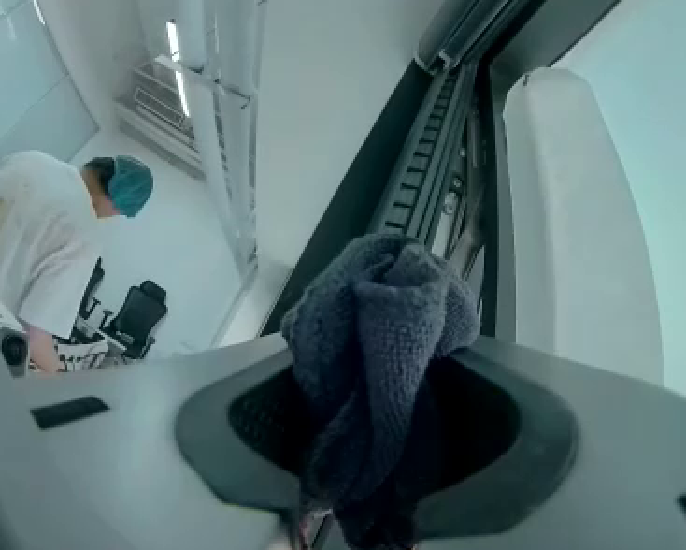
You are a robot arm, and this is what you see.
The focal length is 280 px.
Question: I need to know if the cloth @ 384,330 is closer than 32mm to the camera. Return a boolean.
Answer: False

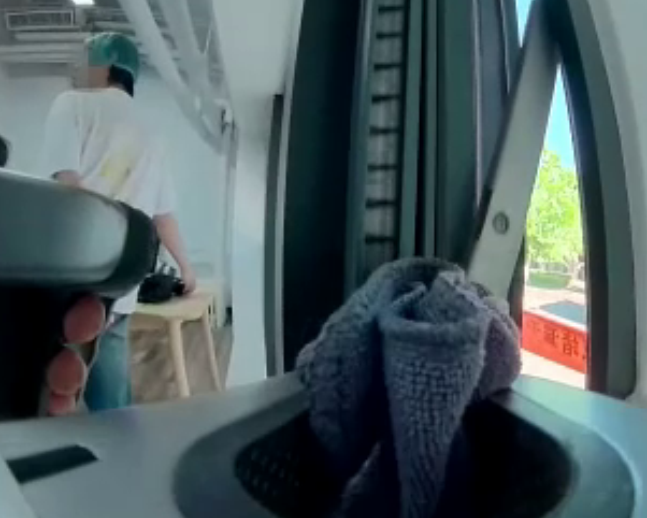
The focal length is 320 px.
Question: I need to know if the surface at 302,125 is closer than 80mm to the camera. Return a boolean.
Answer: False

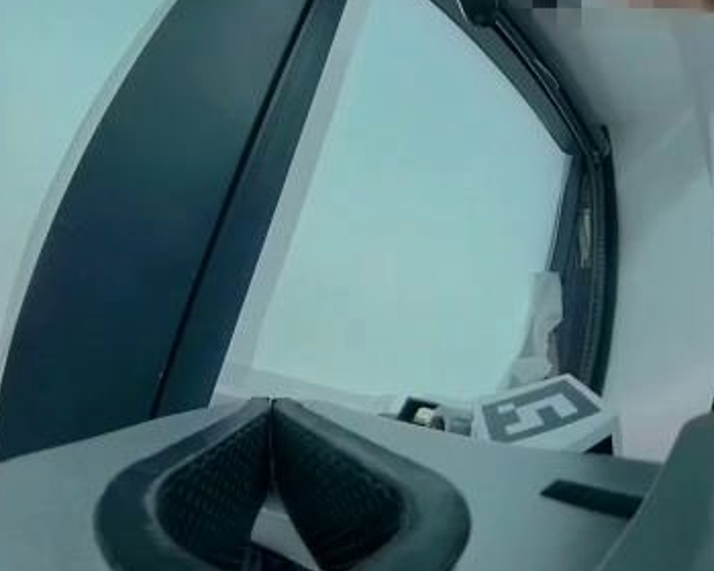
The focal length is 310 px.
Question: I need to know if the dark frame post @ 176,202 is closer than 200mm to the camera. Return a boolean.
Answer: True

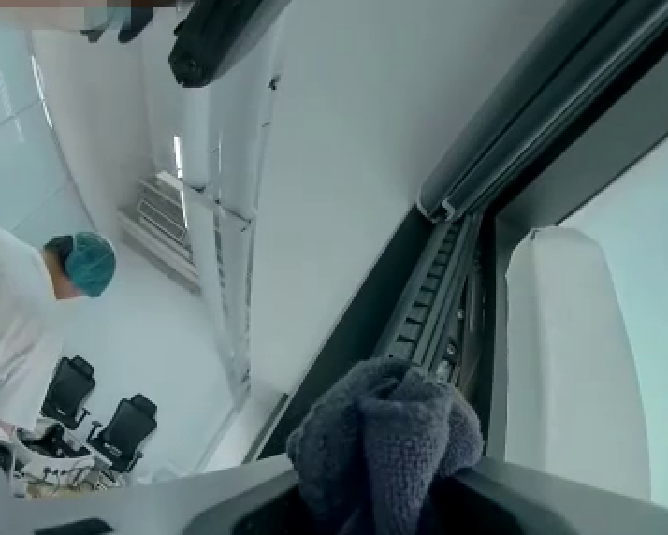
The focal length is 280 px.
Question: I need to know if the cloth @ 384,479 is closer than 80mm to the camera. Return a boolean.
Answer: True

